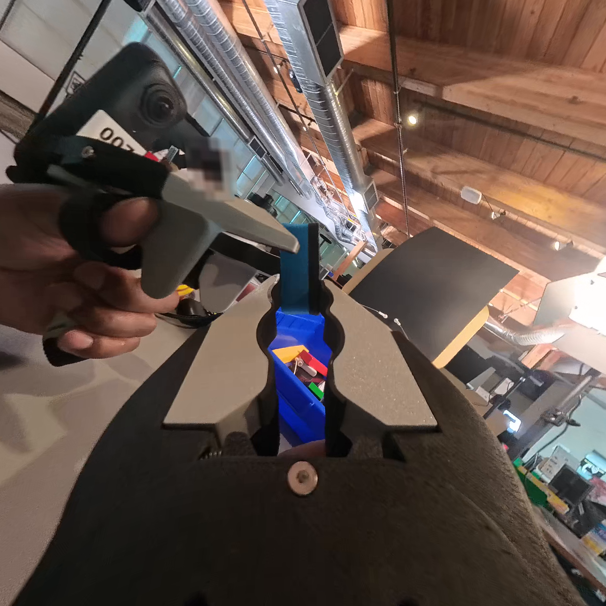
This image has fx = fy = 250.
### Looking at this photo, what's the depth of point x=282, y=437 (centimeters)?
Estimated at 27.7 cm.

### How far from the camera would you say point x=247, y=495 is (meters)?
Depth: 0.048 m.

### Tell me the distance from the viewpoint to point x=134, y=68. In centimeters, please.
It's roughly 15.6 cm from the lens.

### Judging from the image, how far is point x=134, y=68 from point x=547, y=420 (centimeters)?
Estimated: 90.9 cm.

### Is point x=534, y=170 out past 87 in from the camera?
yes

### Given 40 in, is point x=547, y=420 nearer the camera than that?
yes

